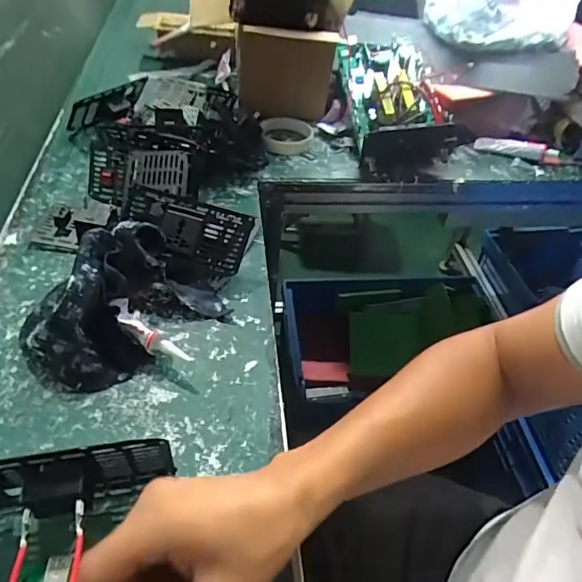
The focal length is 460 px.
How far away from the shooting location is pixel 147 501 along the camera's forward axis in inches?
9.52

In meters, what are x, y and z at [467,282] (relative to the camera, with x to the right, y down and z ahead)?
(0.460, -0.022, 1.207)

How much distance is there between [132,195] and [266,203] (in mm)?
219

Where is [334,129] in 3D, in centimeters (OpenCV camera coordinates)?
(6.7, -25.1, 72.0)

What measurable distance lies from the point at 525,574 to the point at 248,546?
7.94 inches

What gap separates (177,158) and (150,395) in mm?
286

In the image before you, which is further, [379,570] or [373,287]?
[373,287]

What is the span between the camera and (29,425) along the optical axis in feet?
1.183

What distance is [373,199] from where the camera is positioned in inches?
26.68

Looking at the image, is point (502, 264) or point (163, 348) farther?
point (502, 264)

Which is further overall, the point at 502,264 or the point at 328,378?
the point at 502,264

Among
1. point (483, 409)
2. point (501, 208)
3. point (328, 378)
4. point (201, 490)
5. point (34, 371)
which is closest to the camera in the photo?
point (201, 490)

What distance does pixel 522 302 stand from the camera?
153.8 centimetres

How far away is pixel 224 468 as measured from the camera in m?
0.354

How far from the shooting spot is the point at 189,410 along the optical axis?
15.20 inches

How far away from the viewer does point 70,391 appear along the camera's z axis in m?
0.384

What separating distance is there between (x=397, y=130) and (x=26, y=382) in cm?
51.4

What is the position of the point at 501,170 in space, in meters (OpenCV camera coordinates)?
(0.315, -0.181, 0.694)

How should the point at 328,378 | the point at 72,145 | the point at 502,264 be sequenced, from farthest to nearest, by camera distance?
the point at 502,264, the point at 328,378, the point at 72,145

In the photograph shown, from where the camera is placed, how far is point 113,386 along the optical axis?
1.278 feet

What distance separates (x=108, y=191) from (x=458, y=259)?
4.273ft

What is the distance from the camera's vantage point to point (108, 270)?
0.411 meters

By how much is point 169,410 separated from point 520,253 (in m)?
1.346
